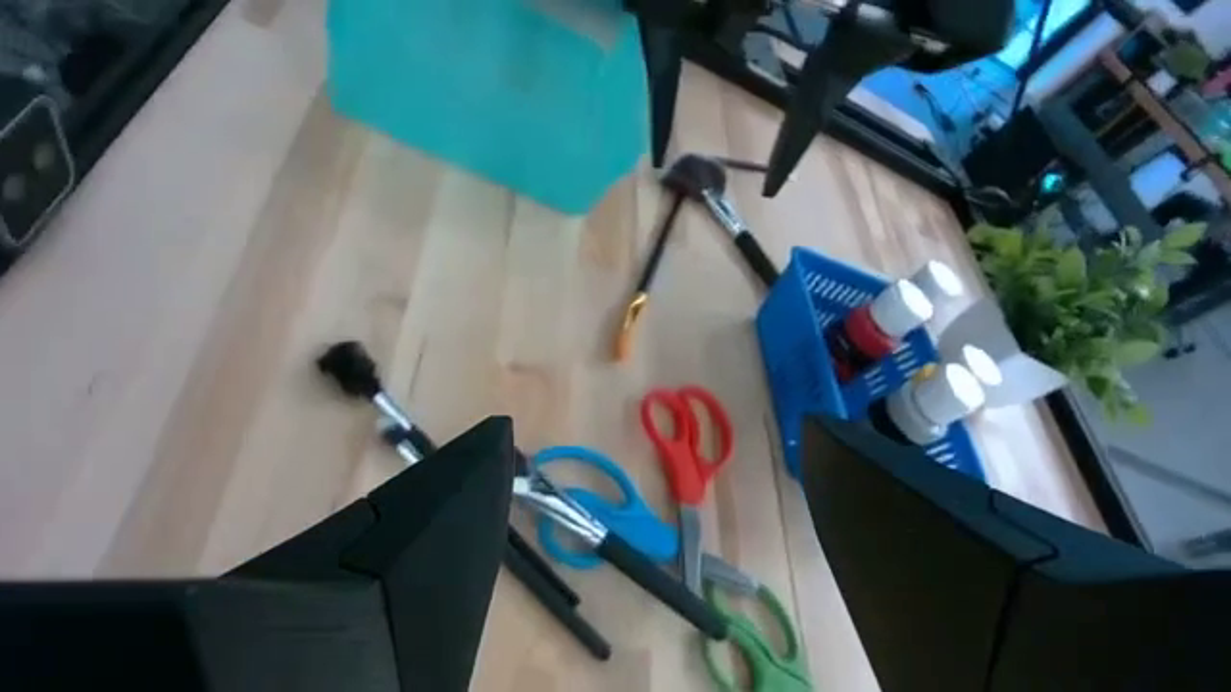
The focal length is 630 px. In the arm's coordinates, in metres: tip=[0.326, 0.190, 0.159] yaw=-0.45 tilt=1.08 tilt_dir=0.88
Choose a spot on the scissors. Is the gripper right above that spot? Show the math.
Scissors: pixel (745, 637)
Spot straight below the gripper: (450, 658)
Error right in the image ≈ 0.134 m
Error up in the image ≈ 0.021 m
Image right, in the arm's axes = (cos(yaw), sin(yaw)) = (cos(-0.45), sin(-0.45)) = (0.900, -0.435)
Image up, in the arm's axes = (-sin(yaw), cos(yaw)) = (0.435, 0.900)
Move = error right * image right + error up * image up = 0.134 * (0.900, -0.435) + 0.021 * (0.435, 0.900) = (0.130, -0.039) m
Target = tip + move = (0.326, 0.190) + (0.130, -0.039) = (0.456, 0.151) m
Distance to move = sqrt(0.130^2 + (-0.039)^2) = 0.136 m
Lined up (within 0.02 m)? 0.136 >= 0.02, so no
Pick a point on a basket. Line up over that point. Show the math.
Basket: pixel (789, 345)
Spot straight below the gripper: (450, 658)
Error right in the image ≈ 0.175 m
Error up in the image ≈ 0.189 m
Image right, in the arm's axes = (cos(yaw), sin(yaw)) = (cos(-0.45), sin(-0.45)) = (0.900, -0.435)
Image up, in the arm's axes = (-sin(yaw), cos(yaw)) = (0.435, 0.900)
Move = error right * image right + error up * image up = 0.175 * (0.900, -0.435) + 0.189 * (0.435, 0.900) = (0.240, 0.094) m
Target = tip + move = (0.326, 0.190) + (0.240, 0.094) = (0.566, 0.284) m
Distance to move = sqrt(0.240^2 + 0.094^2) = 0.258 m
Already lined up (within 0.02 m)? 0.258 >= 0.02, so no
